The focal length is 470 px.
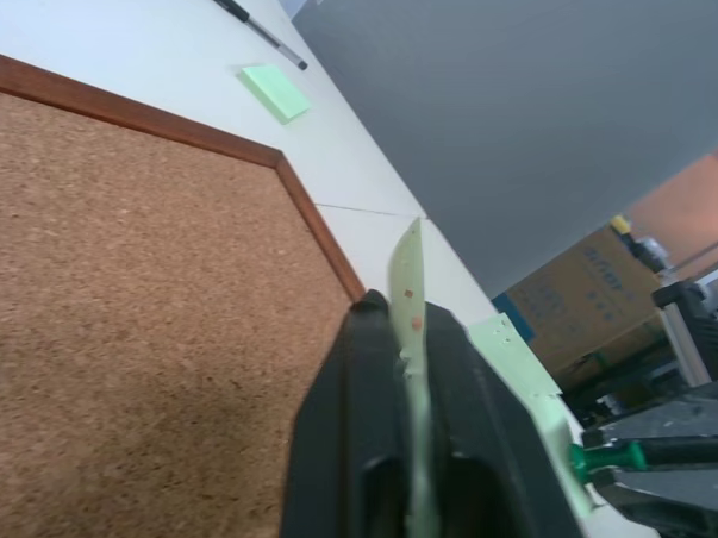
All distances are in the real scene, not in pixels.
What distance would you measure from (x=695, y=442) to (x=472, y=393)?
0.204ft

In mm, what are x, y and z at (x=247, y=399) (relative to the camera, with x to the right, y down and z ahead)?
(-38, 44, 158)

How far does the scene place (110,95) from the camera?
0.657 feet

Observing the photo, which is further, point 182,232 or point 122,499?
point 182,232

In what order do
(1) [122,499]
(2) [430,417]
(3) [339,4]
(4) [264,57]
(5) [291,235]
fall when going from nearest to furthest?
(2) [430,417] < (1) [122,499] < (5) [291,235] < (4) [264,57] < (3) [339,4]

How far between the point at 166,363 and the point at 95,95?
0.12 meters

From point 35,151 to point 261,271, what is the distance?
9.5 centimetres

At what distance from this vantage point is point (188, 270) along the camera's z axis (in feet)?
0.57

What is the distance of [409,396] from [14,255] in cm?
11.8

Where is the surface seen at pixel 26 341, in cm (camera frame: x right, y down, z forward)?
(-8.2, 1.8, 11.4)

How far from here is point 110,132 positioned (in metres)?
0.19

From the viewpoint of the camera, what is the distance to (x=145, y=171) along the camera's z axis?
0.19 meters

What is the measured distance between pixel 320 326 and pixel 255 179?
96 millimetres

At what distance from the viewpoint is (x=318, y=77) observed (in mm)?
587

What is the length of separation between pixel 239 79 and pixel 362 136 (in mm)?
218

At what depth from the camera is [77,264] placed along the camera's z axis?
13.9 centimetres

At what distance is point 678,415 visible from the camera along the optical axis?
9.9cm

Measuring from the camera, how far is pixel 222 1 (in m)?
0.45

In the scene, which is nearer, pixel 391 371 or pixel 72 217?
pixel 391 371

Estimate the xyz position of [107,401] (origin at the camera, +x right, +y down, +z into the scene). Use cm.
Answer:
(-6.6, 3.5, 12.1)

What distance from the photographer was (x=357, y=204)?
0.41 meters

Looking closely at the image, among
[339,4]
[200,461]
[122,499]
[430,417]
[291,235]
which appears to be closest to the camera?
[430,417]

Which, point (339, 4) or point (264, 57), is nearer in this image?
point (264, 57)
